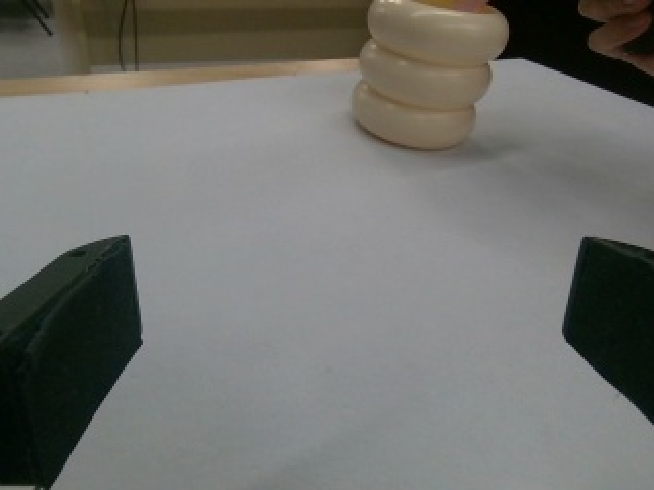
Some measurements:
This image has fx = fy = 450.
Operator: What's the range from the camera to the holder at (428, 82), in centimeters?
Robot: approximately 31.6 cm
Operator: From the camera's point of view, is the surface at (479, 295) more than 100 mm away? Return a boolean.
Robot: true
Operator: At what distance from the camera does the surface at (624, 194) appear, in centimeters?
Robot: approximately 34.7 cm
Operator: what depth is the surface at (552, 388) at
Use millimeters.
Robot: approximately 188 mm
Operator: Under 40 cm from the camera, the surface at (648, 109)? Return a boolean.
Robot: false
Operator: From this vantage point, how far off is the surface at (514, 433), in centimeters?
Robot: approximately 16.8 cm
